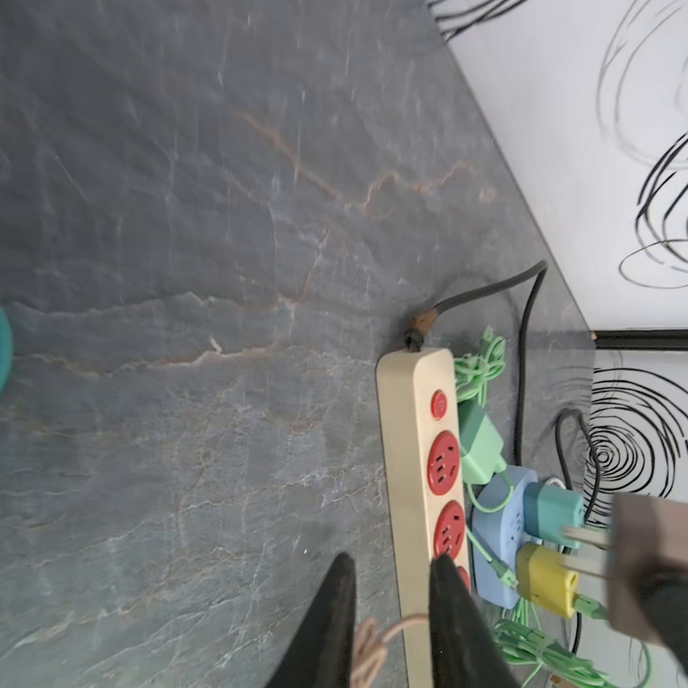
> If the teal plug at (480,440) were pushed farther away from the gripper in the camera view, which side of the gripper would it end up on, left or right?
right
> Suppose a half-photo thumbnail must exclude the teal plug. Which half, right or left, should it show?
left
